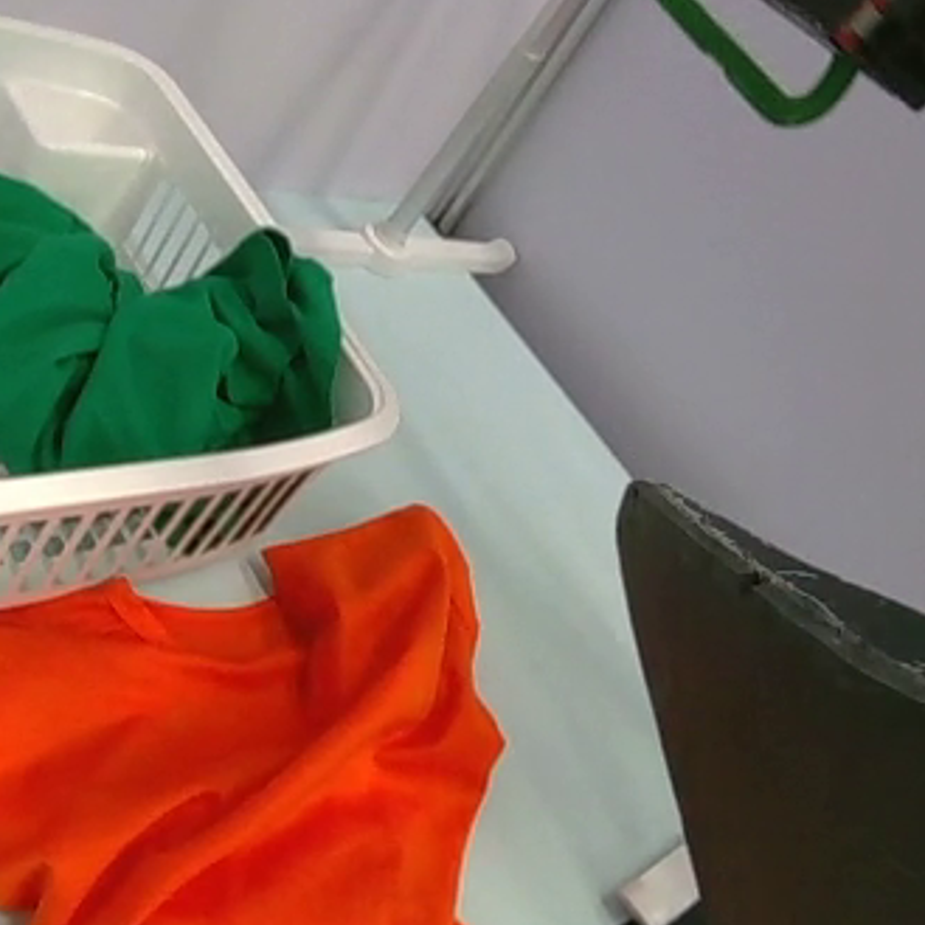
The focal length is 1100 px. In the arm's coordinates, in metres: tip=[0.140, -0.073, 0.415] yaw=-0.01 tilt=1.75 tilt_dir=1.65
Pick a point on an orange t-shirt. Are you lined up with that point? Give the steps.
Orange t-shirt: pixel (223, 805)
Spot straight below the gripper: below the image
Error right in the image ≈ 0.134 m
Error up in the image ≈ 0.179 m
Image right, in the arm's axes = (cos(yaw), sin(yaw)) = (cos(-0.01), sin(-0.01)) = (1.000, -0.010)
Image up, in the arm's axes = (-sin(yaw), cos(yaw)) = (0.010, 1.000)
Move = error right × image right + error up × image up = 0.134 × (1.000, -0.010) + 0.179 × (0.010, 1.000) = (0.136, 0.178) m
Target = tip + move = (0.140, -0.073) + (0.136, 0.178) = (0.276, 0.105) m
Distance to move = √(0.136² + 0.178²) = 0.224 m
Lined up (within 0.02 m)? 0.224 ≥ 0.02, so no
